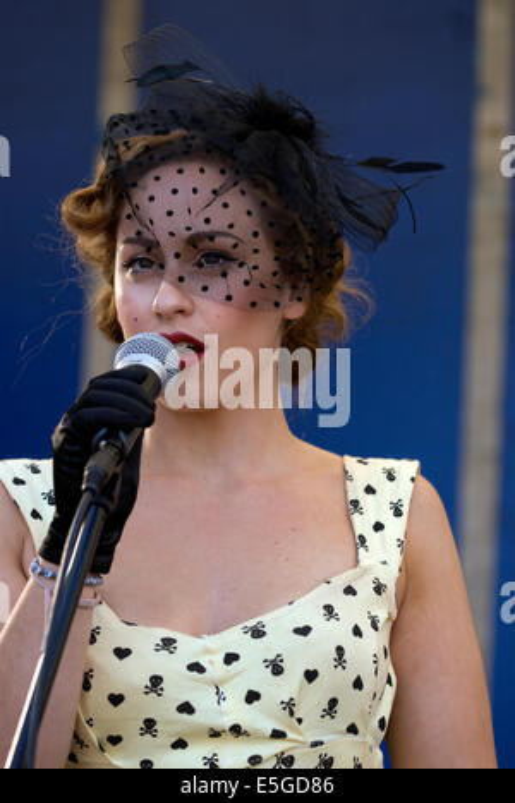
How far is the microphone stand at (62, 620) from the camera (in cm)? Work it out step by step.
Endpoints: (118, 434), (11, 768)
True size ≈ 21.8 cm
Size in the image = √((118 − 11)² + (768 − 434)²) = 351 px
Focal length ≈ 5060 px
Depth = focal length × true size / size in the image = 5060 × 21.8 / 351 = 314.3 cm
